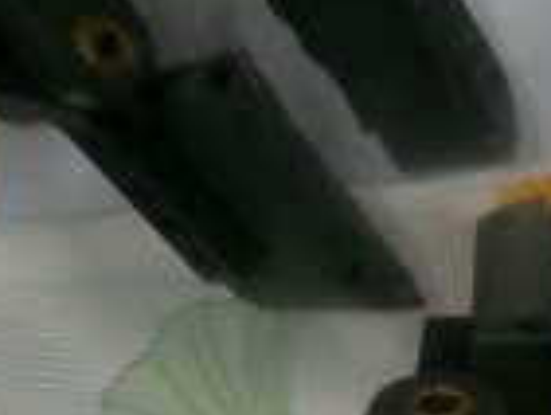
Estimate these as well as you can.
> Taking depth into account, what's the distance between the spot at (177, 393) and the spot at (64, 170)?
Roughly 4.7 centimetres.
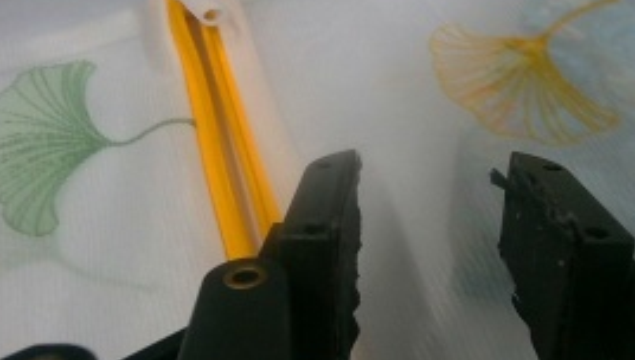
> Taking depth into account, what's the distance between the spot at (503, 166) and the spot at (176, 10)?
Roughly 11.1 centimetres.
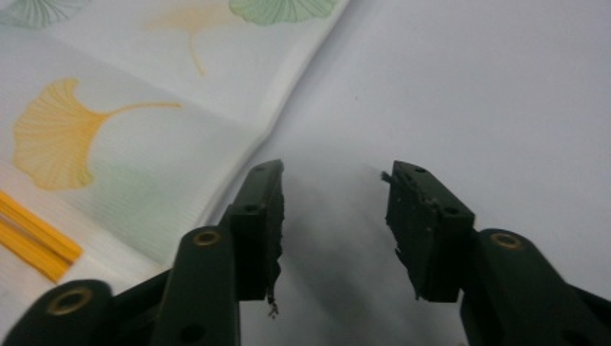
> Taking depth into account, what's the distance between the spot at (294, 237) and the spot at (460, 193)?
Roughly 6.6 centimetres.
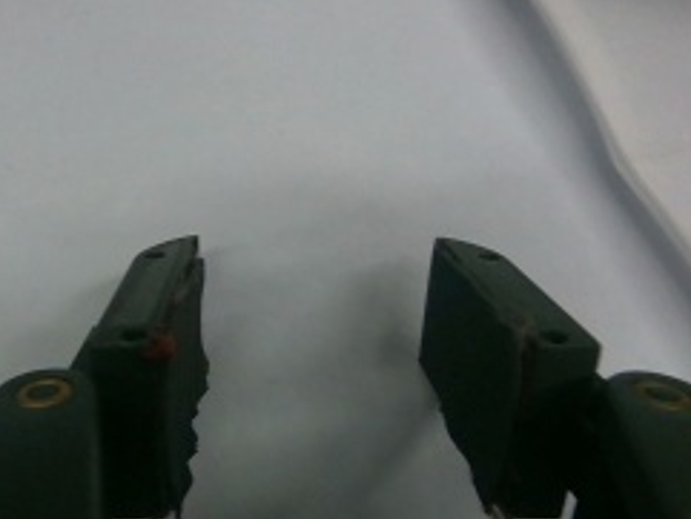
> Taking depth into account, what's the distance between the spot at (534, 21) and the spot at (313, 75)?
Roughly 5.2 centimetres.
